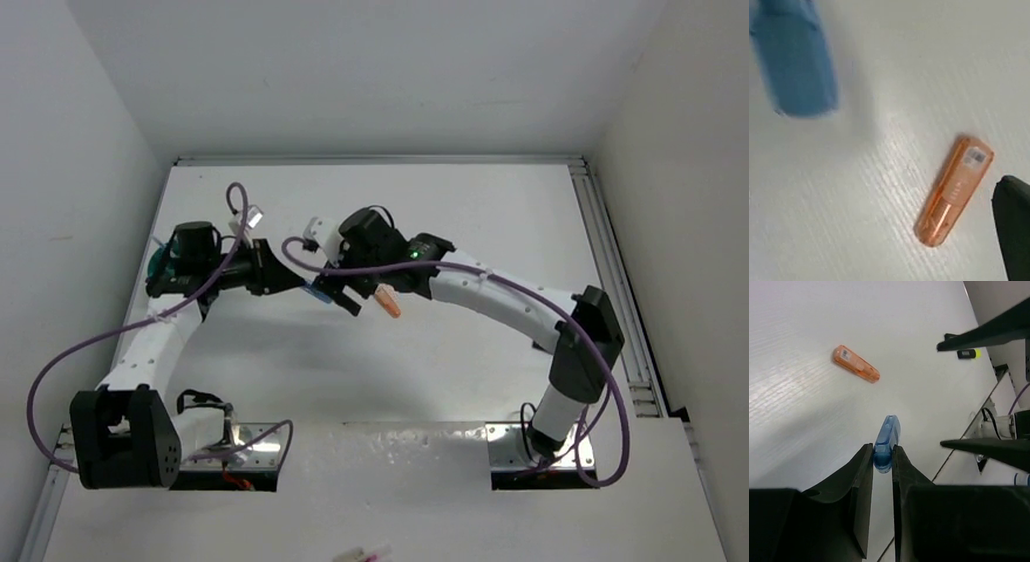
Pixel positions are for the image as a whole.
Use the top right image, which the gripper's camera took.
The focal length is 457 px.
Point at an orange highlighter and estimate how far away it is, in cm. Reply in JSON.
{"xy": [954, 192], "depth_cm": 32.7}
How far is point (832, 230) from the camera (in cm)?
32.9
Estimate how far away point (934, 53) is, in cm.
32.7
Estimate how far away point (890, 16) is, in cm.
32.0
